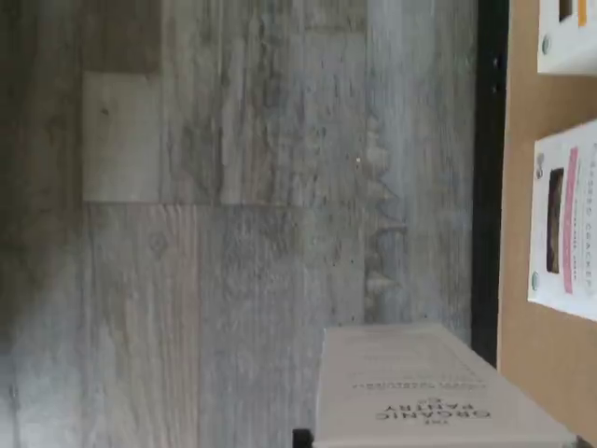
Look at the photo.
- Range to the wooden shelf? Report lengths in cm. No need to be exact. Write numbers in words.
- Forty-three centimetres
